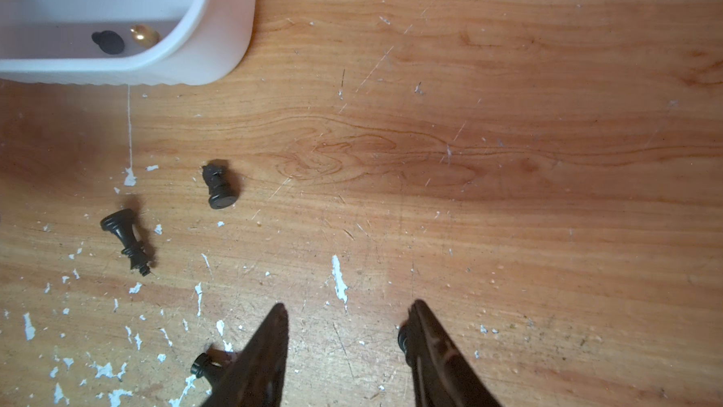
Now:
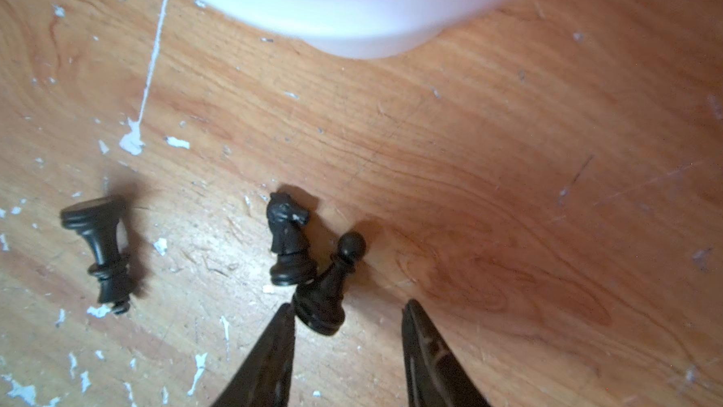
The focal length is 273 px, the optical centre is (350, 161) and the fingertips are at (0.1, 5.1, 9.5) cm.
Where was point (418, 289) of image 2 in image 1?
[295, 180]
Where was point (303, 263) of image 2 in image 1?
[224, 189]
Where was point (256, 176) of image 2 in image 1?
[194, 164]
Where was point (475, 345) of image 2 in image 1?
[336, 196]
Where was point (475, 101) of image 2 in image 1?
[281, 73]
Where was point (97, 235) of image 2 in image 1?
[120, 227]
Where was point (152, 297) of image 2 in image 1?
[162, 263]
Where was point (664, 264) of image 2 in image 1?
[403, 101]
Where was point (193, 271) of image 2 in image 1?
[179, 235]
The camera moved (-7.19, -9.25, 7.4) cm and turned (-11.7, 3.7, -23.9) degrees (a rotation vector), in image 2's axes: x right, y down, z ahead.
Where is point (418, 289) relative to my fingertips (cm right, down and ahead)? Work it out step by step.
In image 1: (295, 180)
Lens distortion: small
Without the rotation = (295, 180) rotated by (11.7, -3.7, 23.9) degrees = (284, 97)
Parallax in y = 97 - 289 = -192 px
Pixels from centre = 97 - 161 = -64 px
Depth = (focal length * move down - pixels from centre * move ahead) / parallax = (273 * (-9.25) - (-64) * 7.4) / (-192) = (-2525.25 - (-473.6)) / (-192) = -2051.65 / (-192) = 10.7 cm
Right of the camera: about 2.7 cm
Down from the camera: about 4.7 cm
From the fingertips = (right, down, depth) - fingertips = (2.7, 4.7, 10.7) - (0.1, 5.1, 9.5) = (2.6, -0.4, 1.2) cm
Between the fingers? maybe
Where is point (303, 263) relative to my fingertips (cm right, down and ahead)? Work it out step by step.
In image 1: (224, 189)
Lens distortion: small
Without the rotation = (224, 189) rotated by (11.7, -3.7, 23.9) degrees = (211, 74)
Parallax in y = 74 - 263 = -189 px
Pixels from centre = 74 - 161 = -87 px
Depth = (focal length * move down - pixels from centre * move ahead) / parallax = (273 * (-9.25) - (-87) * 7.4) / (-189) = (-2525.25 - (-643.8)) / (-189) = -1881.45 / (-189) = 10.0 cm
Right of the camera: about -1.7 cm
Down from the camera: about 3.5 cm
From the fingertips = (right, down, depth) - fingertips = (-1.7, 3.5, 10.0) - (0.1, 5.1, 9.5) = (-1.8, -1.6, 0.5) cm
Between the fingers? maybe
